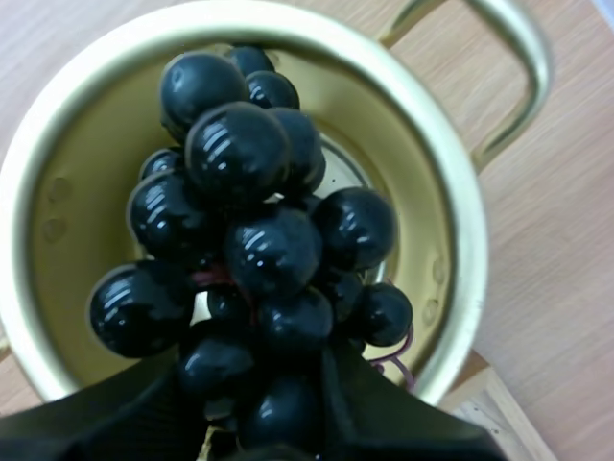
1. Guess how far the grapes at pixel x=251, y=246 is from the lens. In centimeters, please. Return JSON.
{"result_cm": 7.9}
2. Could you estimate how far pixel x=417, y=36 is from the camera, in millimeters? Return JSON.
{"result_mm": 186}
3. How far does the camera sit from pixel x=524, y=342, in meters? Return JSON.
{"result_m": 0.191}
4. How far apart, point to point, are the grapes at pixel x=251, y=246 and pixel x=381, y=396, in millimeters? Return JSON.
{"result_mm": 38}
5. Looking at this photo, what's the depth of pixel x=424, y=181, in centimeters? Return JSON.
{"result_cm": 12.4}
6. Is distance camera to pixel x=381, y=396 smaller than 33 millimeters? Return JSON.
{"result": false}
